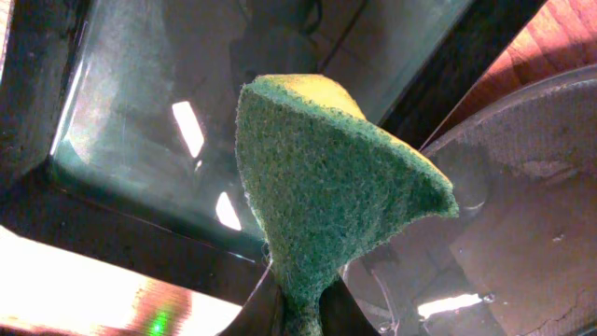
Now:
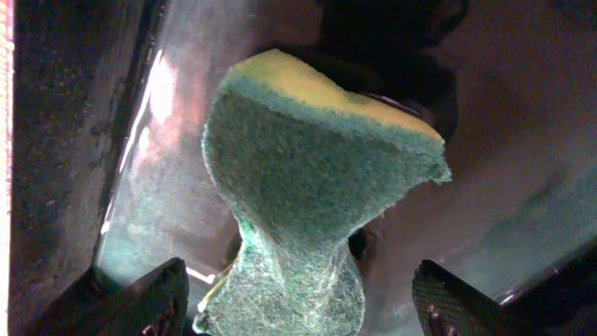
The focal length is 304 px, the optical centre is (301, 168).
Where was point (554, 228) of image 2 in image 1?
[387, 79]
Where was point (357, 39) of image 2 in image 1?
out of view
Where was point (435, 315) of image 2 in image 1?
on the gripper
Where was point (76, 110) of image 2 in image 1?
out of view
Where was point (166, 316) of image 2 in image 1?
on the gripper
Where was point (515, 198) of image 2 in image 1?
[361, 58]
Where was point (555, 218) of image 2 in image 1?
[386, 72]
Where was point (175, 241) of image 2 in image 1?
[127, 122]
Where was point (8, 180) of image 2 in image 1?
[10, 12]
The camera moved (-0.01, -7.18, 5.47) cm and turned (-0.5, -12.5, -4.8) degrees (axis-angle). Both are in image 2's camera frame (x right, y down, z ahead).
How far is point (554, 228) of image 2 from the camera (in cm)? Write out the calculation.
Same point in image 1: (387, 79)
Lens distortion: small
Corrected for the turn = (387, 79) rotated by (0.5, 12.5, 4.8) degrees = (473, 79)
Disparity in y = 79 - 228 = -149 px
Pixels from centre = 79 - 168 = -89 px
Depth = (focal length * move down - pixels from centre * move ahead) / disparity = (304 * (-7.18) - (-89) * 5.47) / (-149) = (-2182.72 - (-486.83)) / (-149) = -1695.89 / (-149) = 11.4 cm
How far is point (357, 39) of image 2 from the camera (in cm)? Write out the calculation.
Same point in image 1: out of view, so can't triangulate
Depth: about 9.0 cm
